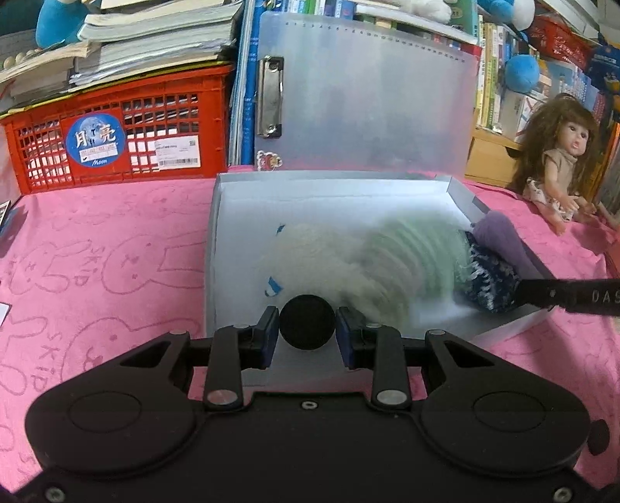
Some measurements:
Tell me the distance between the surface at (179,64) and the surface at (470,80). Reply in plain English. Straight-line distance, the surface at (179,64) to the surface at (470,80): 39.5 cm.
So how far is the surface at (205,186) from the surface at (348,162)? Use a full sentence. A straight line from the surface at (205,186) to the surface at (348,162) would be 19.0 cm long.
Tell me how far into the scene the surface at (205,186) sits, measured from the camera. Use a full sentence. Measured from the camera, the surface at (205,186) is 33.4 cm away.
